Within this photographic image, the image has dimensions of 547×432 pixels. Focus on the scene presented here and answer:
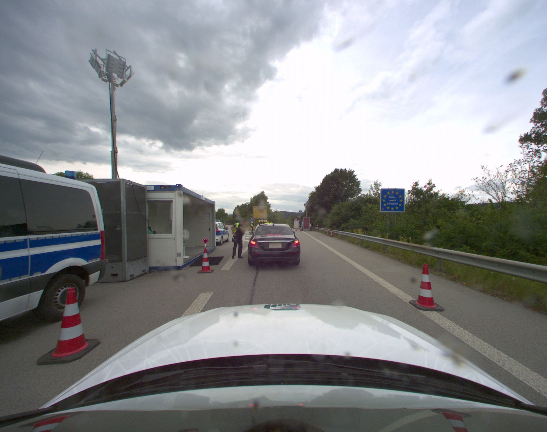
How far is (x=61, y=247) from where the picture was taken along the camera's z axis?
11.7 ft

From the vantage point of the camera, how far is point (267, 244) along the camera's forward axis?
21.8 feet

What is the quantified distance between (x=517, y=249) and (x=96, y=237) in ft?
35.7

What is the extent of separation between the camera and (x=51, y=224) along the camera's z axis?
361 centimetres

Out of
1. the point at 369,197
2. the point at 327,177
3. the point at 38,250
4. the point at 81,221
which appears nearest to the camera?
the point at 38,250

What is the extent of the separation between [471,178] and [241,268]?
12123mm

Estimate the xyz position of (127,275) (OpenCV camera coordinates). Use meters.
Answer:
(-3.92, 1.58, 6.00)

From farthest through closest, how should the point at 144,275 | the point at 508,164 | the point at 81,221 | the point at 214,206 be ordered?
the point at 214,206
the point at 508,164
the point at 144,275
the point at 81,221

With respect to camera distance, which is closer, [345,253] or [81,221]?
[81,221]

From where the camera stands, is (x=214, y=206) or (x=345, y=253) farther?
(x=214, y=206)

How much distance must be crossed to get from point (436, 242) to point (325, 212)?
112 feet

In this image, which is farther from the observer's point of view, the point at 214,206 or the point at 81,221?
the point at 214,206

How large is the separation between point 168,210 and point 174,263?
5.59 m

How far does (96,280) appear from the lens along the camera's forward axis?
4223mm

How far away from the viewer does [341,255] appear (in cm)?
979

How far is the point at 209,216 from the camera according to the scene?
13316 millimetres

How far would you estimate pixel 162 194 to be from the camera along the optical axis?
7.35 meters

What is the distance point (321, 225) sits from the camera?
4662 centimetres

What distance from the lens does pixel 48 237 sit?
3401 mm

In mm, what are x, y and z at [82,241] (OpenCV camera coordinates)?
(-3357, 444, 3963)

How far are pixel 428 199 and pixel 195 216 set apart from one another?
667 inches

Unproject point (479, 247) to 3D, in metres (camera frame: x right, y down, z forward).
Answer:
(8.16, 1.21, 8.44)

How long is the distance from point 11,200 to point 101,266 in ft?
5.95
